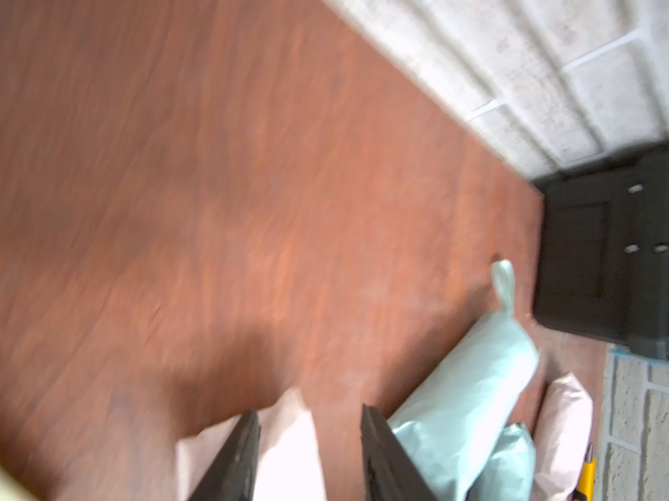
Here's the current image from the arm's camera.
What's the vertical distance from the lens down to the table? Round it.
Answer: The camera is at 0.16 metres.
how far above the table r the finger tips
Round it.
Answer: The tips are 0.08 metres up.
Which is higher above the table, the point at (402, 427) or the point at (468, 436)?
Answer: The point at (468, 436) is higher.
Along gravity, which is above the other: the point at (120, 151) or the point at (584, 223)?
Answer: The point at (584, 223) is higher.
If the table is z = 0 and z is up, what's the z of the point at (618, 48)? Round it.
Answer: It's 0.10 metres up.
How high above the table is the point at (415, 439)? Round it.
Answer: It's 0.03 metres up.
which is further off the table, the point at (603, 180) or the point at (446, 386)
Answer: The point at (603, 180) is higher.
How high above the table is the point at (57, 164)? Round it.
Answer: Its height is 0.00 metres.
